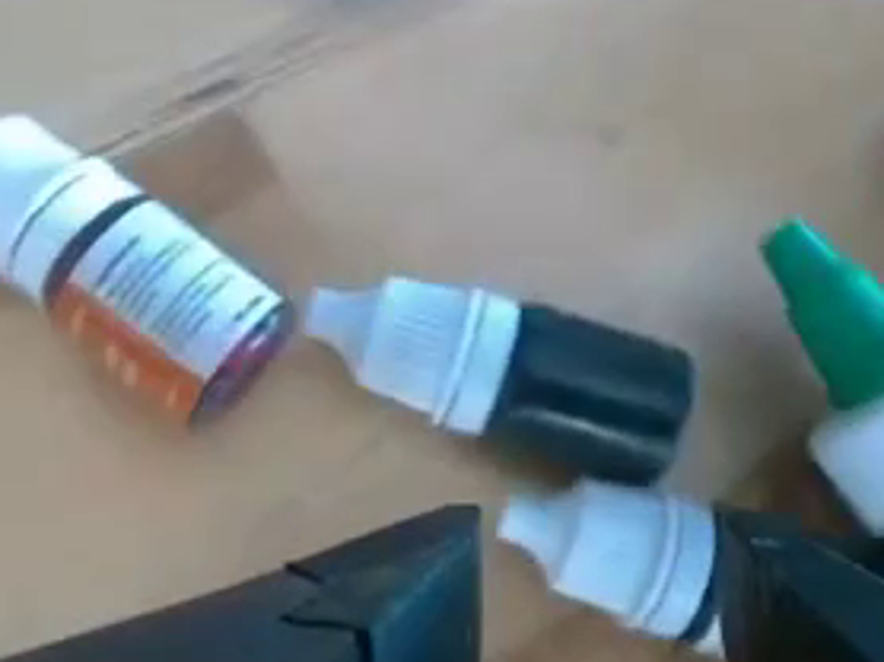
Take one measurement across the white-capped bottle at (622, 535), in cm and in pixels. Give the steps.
Physical size: about 1.5 cm
Endpoints: (601, 609), (637, 487)
Apparent size = sqrt((637 - 601)^2 + (609 - 487)^2) = 127 px
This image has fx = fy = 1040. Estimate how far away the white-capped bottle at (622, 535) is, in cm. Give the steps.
Distance = focal length * physical size / apparent size = 1040 * 1.5 / 127 = 12.3 cm
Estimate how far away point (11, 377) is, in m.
0.129
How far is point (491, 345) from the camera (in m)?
0.126
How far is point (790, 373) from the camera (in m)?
0.155
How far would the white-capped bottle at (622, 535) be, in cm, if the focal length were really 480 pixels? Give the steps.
Distance = focal length * physical size / apparent size = 480 * 1.5 / 127 = 5.7 cm
